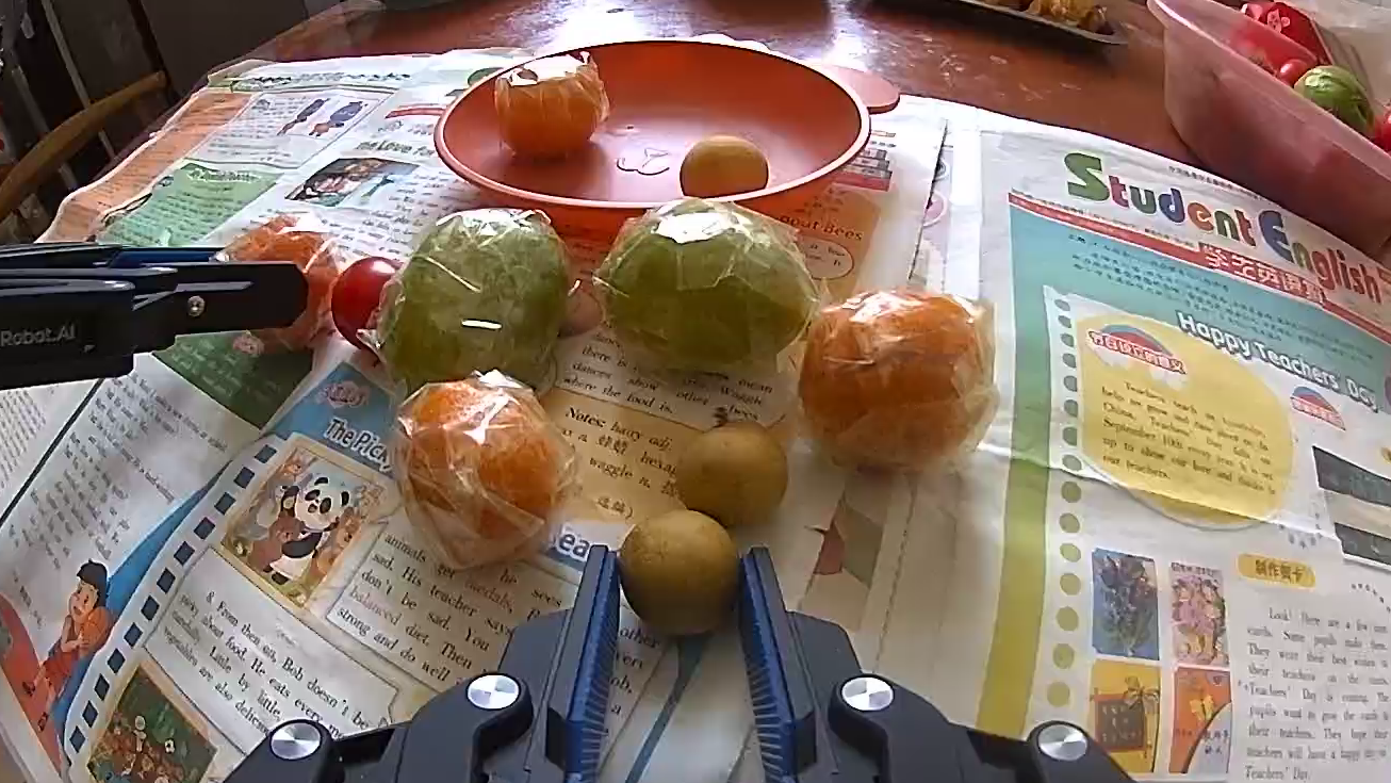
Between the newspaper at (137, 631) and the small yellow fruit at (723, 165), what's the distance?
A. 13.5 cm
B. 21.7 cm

B

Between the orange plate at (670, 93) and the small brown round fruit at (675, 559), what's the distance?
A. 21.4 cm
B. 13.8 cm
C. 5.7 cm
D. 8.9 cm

A

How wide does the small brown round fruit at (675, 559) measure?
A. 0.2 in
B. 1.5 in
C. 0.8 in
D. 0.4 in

C

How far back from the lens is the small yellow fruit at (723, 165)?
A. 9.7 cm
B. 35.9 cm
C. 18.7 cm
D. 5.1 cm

C

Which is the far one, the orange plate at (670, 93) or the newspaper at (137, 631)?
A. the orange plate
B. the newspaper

A

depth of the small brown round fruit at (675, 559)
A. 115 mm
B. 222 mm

A

